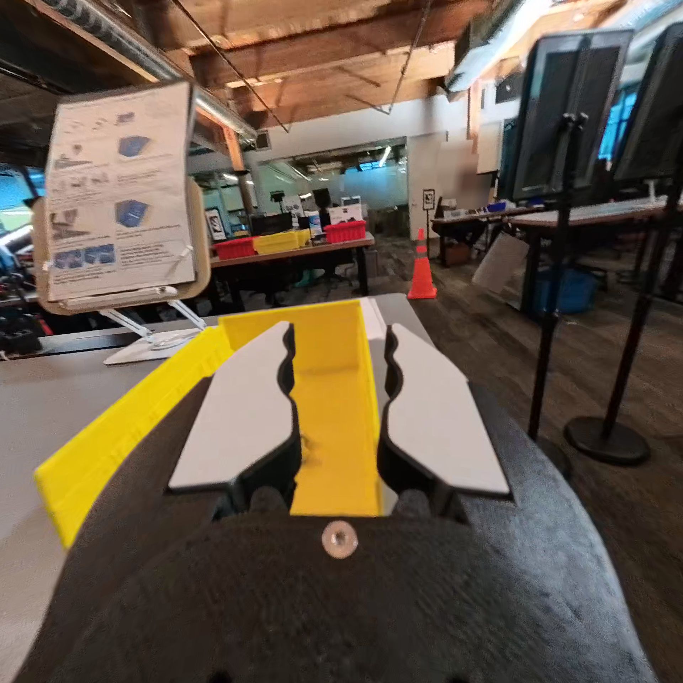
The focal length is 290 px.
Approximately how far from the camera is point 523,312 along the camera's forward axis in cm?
228.3

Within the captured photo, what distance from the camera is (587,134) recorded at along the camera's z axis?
0.698 meters

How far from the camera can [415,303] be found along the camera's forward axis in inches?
118.72

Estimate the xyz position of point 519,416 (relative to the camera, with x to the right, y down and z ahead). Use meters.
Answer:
(0.806, 0.340, 1.301)

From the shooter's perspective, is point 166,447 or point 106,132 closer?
point 166,447

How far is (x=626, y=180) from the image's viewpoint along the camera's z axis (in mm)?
792

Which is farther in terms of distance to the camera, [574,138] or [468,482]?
[574,138]

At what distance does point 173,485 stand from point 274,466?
0.022 metres

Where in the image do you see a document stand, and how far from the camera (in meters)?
[122, 207], 0.536 meters

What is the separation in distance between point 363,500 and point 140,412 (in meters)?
0.209

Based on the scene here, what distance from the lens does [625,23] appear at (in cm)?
415.2

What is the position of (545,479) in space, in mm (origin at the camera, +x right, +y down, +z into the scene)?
(46, 31, 65)

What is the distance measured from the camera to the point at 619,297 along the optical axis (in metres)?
2.383

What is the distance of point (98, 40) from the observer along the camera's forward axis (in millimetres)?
2662

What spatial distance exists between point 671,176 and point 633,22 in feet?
20.233

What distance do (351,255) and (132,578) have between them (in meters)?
2.023

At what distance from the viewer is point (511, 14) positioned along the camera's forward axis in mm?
3072

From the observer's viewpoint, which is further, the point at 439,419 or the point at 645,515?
the point at 645,515
